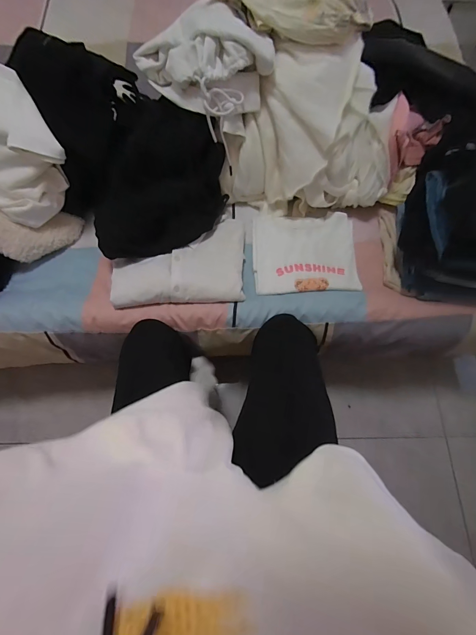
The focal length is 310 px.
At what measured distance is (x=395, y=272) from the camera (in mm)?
734

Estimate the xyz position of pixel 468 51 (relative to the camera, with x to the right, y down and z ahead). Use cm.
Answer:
(136.7, -157.8, 183.7)

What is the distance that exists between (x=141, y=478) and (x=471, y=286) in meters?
0.704

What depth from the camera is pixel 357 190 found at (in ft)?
2.448

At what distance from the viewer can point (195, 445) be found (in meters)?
0.447

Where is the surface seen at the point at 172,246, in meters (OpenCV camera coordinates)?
(-0.147, -0.160, 0.698)

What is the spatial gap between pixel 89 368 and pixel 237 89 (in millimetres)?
886

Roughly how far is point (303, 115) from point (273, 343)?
47.3cm

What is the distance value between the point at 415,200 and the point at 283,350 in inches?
17.44

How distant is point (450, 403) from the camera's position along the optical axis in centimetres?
102.7

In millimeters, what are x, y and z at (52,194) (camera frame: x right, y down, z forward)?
(-408, -271, 681)

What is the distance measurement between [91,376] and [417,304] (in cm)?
97.6

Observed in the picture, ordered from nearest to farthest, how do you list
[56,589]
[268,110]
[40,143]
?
[56,589], [40,143], [268,110]

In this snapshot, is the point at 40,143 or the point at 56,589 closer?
the point at 56,589

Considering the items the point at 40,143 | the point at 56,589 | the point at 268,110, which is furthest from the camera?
the point at 268,110

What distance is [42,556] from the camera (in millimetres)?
220

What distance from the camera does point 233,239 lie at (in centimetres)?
73.7

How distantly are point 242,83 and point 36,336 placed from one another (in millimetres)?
687

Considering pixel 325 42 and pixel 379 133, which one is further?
pixel 379 133

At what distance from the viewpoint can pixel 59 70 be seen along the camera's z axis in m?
0.616

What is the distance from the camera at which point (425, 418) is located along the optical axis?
1012 millimetres

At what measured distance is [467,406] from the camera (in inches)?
40.49
